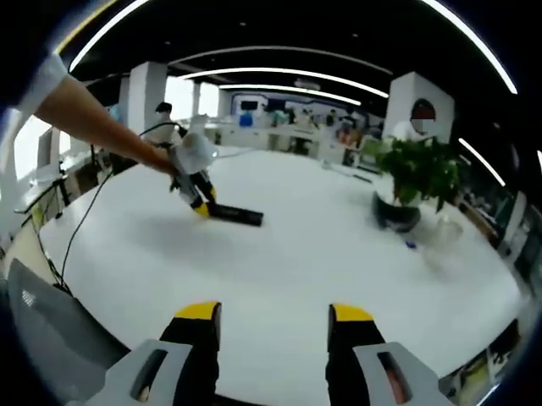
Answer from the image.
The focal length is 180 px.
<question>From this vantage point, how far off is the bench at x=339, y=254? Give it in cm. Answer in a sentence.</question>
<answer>The camera is separated from the bench at x=339, y=254 by 34.9 centimetres.</answer>
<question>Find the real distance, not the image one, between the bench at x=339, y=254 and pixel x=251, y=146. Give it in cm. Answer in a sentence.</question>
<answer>Between the bench at x=339, y=254 and pixel x=251, y=146, the distance is 251.9 centimetres.</answer>
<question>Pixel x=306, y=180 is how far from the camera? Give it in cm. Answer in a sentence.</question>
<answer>From where the picture was taken, pixel x=306, y=180 is about 69.6 centimetres away.</answer>
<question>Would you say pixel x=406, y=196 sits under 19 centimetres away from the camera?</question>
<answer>nope</answer>
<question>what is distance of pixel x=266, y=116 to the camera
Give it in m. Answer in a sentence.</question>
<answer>The distance between the lens and pixel x=266, y=116 is 3.050 metres.</answer>
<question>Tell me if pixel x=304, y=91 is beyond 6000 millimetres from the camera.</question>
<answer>nope</answer>
